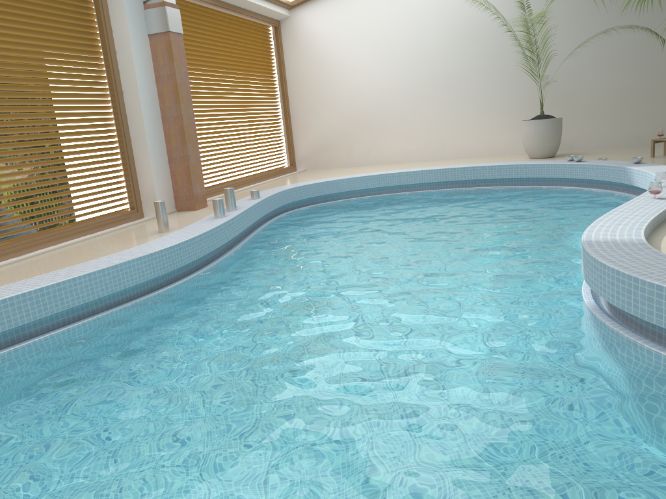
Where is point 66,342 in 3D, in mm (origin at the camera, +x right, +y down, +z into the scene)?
(-1698, 594, 3669)

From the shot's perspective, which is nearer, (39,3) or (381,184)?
(39,3)

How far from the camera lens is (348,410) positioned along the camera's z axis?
2.46 meters

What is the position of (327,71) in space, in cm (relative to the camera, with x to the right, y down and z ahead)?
(-11, -355, 1148)

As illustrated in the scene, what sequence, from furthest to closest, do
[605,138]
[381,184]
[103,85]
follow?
[605,138]
[381,184]
[103,85]

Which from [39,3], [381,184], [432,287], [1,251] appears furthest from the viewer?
[381,184]

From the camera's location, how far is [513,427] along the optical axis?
7.21 feet

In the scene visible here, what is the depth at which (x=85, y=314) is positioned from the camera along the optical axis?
417cm

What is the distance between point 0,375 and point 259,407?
1671 mm

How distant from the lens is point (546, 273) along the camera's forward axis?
13.5 feet

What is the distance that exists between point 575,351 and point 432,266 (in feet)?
6.13

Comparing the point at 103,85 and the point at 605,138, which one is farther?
the point at 605,138

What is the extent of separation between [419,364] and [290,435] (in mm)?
818

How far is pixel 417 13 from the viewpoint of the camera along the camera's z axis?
10728 mm

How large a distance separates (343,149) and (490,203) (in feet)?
16.5

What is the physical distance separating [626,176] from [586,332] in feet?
15.2

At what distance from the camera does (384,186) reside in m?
9.03

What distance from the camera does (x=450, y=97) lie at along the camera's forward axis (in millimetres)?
10904

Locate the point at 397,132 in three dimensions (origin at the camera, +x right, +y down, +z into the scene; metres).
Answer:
(1.27, -2.30, 11.36)

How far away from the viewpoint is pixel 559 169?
800cm

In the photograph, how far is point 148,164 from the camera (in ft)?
23.1

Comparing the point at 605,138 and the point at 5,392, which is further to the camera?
the point at 605,138

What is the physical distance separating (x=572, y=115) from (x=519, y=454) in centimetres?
961
